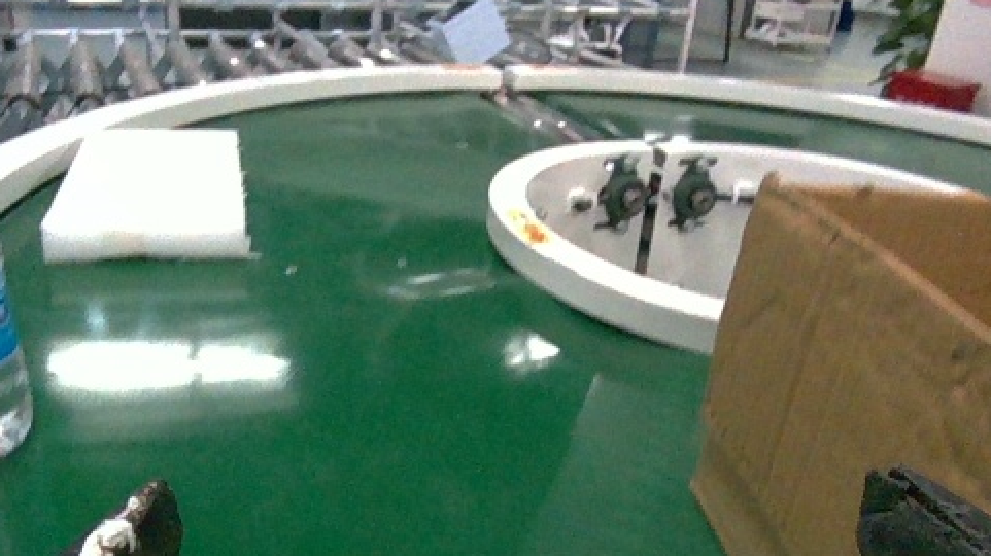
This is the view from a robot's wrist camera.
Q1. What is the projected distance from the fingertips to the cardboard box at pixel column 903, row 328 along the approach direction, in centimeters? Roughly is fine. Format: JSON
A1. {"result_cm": 19}

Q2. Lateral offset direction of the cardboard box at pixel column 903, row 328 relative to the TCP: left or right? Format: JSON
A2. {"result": "right"}

